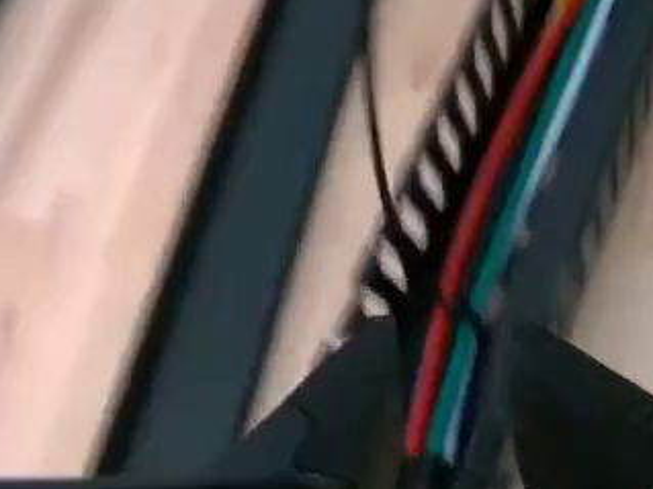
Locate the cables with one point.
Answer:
(535,152)

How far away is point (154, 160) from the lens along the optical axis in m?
0.284

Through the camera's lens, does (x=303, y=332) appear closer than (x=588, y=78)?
No

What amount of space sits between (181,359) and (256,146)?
85mm

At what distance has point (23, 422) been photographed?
258 mm

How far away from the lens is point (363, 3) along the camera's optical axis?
26.7 centimetres

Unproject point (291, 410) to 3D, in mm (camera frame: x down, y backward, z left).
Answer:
(18, -73, 4)

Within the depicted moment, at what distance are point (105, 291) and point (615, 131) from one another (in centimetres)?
19.4

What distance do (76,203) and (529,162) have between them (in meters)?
0.196

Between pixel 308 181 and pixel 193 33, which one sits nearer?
pixel 308 181

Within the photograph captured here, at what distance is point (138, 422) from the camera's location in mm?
236

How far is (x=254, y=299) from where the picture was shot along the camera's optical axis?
0.234m

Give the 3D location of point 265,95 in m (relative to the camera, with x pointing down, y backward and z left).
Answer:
(-0.060, -0.271, 0.024)

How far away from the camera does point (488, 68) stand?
19.3 cm

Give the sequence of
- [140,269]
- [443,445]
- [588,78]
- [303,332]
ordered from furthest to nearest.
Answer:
1. [140,269]
2. [303,332]
3. [588,78]
4. [443,445]

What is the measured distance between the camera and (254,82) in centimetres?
27.6

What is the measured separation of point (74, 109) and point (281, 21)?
10.8 centimetres

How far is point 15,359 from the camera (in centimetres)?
27.3
